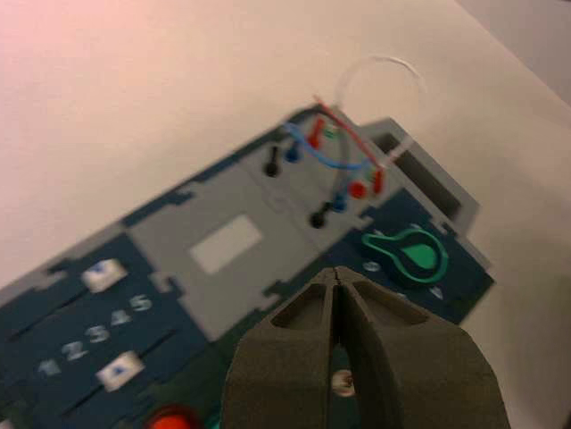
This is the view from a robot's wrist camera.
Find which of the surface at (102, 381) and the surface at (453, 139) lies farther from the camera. surface at (453, 139)
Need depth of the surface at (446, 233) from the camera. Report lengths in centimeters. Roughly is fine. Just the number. 32
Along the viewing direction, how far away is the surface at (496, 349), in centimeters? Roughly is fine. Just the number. 37
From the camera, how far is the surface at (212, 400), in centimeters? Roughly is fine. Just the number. 24
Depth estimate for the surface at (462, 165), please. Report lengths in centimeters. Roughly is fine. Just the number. 46
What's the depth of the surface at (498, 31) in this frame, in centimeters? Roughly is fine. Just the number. 57
